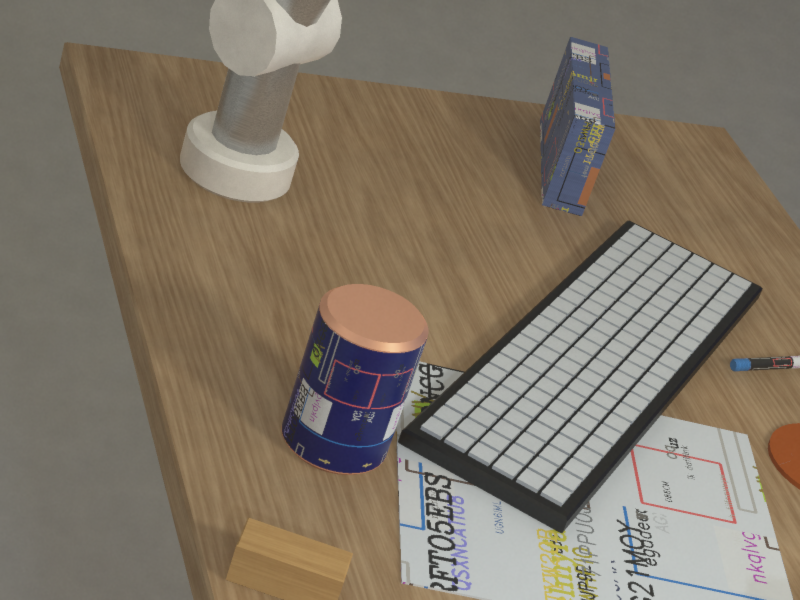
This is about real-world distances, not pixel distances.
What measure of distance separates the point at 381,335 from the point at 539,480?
165mm

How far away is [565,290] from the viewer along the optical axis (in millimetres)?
1607

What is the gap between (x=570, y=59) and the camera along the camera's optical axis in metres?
1.81

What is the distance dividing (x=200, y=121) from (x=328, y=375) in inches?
15.38

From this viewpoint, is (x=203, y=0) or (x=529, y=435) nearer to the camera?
(x=529, y=435)

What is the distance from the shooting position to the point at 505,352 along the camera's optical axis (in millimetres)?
1505

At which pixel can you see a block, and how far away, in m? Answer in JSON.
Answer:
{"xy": [287, 564], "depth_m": 1.220}

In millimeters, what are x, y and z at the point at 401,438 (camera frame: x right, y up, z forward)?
(1, -95, 1396)

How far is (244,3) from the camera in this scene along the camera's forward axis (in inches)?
60.78

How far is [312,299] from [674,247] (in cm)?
35.8

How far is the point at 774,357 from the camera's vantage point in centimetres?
162.9

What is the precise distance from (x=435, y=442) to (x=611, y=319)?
0.26m

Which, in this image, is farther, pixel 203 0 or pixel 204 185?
pixel 203 0

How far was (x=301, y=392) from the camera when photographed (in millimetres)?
1340

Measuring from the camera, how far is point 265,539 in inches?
48.47

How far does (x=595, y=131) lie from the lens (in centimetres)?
171.6

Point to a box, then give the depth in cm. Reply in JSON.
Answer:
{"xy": [576, 126], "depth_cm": 171.5}

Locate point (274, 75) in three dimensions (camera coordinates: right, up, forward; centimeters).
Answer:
(-9.7, 17.4, 157.7)

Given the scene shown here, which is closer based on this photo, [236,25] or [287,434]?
[287,434]
